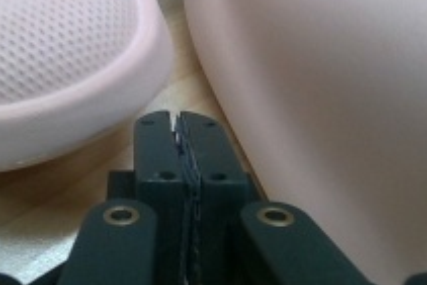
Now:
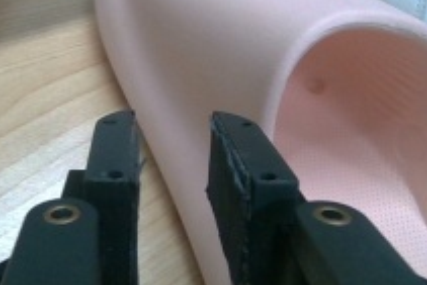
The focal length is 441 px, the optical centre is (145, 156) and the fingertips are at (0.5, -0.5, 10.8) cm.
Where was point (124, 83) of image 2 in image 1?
[227, 102]
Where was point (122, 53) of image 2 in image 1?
[223, 68]
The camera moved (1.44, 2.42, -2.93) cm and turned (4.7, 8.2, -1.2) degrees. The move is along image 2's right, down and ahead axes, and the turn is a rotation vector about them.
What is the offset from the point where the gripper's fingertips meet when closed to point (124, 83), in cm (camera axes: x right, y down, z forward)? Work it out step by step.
Match in image 1: (227, 102)
Lens distortion: small
Corrected for the turn = (227, 102) rotated by (-4.7, -8.2, 1.2) degrees = (163, 140)
Shift in y = 140 - 83 = 57 px
Pixels from centre = 140 - 156 = -16 px
Depth = (focal length × move down - pixels from centre × move ahead) / shift = (441 × 2.42 - (-16) × (-2.93)) / 57 = (1067.22 - 46.88) / 57 = 1020.34 / 57 = 17.9 cm
Right of the camera = (x - centre x) × depth / focal length = (124 - 145) × 17.9 / 441 = -0.9 cm
Down from the camera = (y - centre y) × depth / focal length = (83 - 156) × 17.9 / 441 = -3.0 cm
Offset = (right, down, depth) - fingertips = (-0.9, -3.0, 17.9) - (0.5, -0.5, 10.8) = (-1.4, -2.5, 7.1) cm
Between the fingers? no
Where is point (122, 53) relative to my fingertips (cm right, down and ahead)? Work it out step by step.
Match in image 1: (223, 68)
Lens distortion: small
Corrected for the turn = (223, 68) rotated by (-4.7, -8.2, 1.2) degrees = (160, 107)
Shift in y = 107 - 53 = 54 px
Pixels from centre = 107 - 156 = -49 px
Depth = (focal length × move down - pixels from centre × move ahead) / shift = (441 × 2.42 - (-49) × (-2.93)) / 54 = (1067.22 - 143.57) / 54 = 923.65 / 54 = 17.1 cm
Right of the camera = (x - centre x) × depth / focal length = (122 - 145) × 17.1 / 441 = -0.9 cm
Down from the camera = (y - centre y) × depth / focal length = (53 - 156) × 17.1 / 441 = -4.0 cm
Offset = (right, down, depth) - fingertips = (-0.9, -4.0, 17.1) - (0.5, -0.5, 10.8) = (-1.4, -3.5, 6.3) cm
Between the fingers? no
